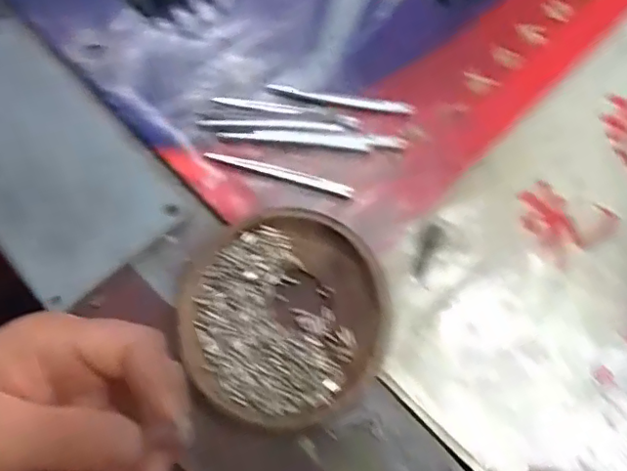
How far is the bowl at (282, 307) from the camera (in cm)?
30.8
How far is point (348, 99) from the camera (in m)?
0.359
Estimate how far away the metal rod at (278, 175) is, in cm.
34.7
